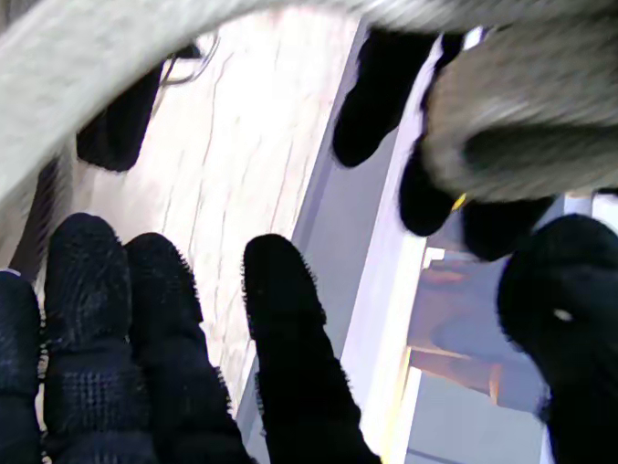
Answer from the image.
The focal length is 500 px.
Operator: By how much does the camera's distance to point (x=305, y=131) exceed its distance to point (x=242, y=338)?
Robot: About 9.7 cm.
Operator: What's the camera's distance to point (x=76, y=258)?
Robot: Estimated at 9.3 cm.
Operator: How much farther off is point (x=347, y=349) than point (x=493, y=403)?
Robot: It's 6.0 cm farther away.
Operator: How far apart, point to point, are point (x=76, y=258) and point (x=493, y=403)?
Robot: 37.5 cm or so.
